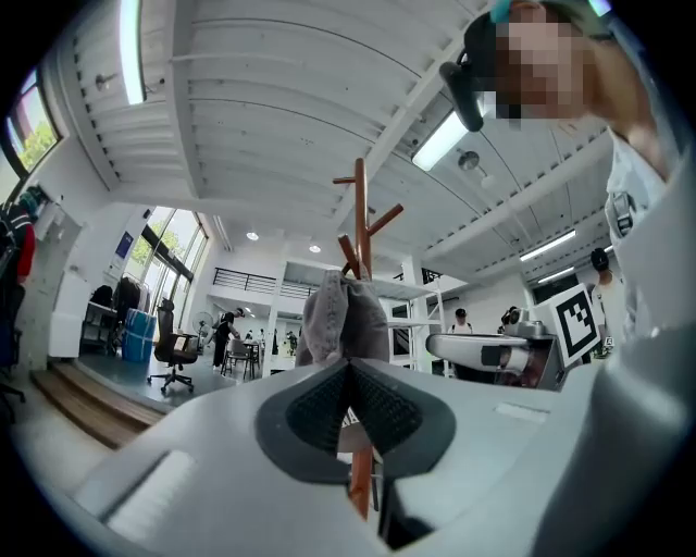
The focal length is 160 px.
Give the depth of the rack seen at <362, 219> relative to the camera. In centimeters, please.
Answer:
around 35 cm
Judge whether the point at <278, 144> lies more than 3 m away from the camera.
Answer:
no
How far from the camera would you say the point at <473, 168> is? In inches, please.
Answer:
around 41 in
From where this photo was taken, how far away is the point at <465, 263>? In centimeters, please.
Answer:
around 338 cm
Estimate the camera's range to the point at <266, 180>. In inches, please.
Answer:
around 66 in
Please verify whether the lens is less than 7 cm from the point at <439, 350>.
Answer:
no
